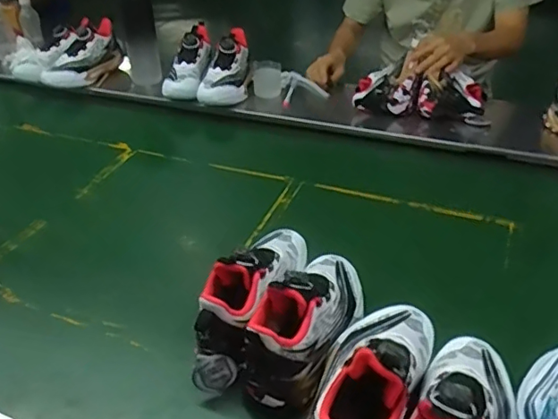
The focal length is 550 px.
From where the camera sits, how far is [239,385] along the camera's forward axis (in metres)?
0.64

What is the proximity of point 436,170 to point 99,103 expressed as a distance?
0.85 m

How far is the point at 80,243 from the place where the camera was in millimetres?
935

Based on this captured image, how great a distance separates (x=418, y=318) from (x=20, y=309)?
546 mm

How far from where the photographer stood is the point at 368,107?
1163 millimetres

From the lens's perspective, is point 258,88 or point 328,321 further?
point 258,88

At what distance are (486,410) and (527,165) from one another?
63.4cm

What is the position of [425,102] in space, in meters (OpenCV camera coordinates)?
(0.294, -0.216, 1.129)

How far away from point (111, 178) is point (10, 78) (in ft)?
2.02

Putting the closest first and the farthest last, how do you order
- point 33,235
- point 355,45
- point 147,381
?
point 147,381 → point 33,235 → point 355,45

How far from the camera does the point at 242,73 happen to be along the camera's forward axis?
1.27 metres

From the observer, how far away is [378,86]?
1.17m

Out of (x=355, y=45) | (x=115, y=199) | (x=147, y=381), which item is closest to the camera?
(x=147, y=381)

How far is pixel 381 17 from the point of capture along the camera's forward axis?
1552 millimetres

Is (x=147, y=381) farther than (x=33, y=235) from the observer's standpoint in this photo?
No

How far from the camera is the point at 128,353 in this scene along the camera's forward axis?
69.6 cm

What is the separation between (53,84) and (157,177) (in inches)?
20.05

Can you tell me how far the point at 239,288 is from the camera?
2.280 feet

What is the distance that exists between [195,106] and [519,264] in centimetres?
74.5

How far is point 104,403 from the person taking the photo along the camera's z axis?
0.63m

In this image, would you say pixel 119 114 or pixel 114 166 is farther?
pixel 119 114

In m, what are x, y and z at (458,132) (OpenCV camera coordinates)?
(0.363, -0.157, 1.140)

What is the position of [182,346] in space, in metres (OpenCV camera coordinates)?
(-0.124, 0.176, 0.705)
